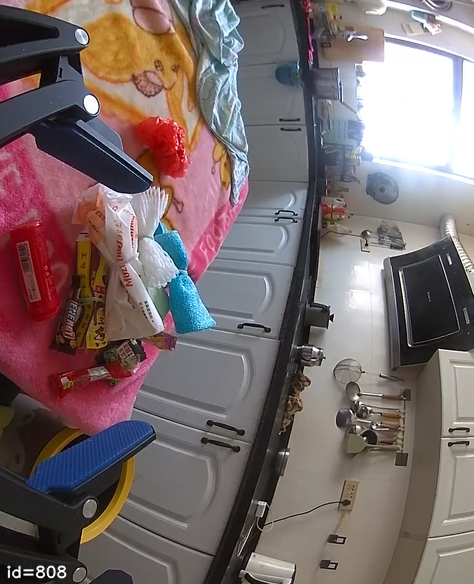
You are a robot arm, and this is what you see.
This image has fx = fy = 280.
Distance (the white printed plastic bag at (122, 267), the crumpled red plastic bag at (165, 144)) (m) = 0.18
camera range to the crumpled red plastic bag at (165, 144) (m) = 0.33
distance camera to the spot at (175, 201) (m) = 0.47
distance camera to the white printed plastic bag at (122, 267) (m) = 0.28
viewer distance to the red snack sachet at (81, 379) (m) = 0.27
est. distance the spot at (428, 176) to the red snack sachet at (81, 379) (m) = 2.72
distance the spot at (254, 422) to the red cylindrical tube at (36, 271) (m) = 0.80
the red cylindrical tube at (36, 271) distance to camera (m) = 0.20
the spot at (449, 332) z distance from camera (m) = 1.21
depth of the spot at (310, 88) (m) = 1.30
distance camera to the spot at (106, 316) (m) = 0.29
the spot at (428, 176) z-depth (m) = 1.88
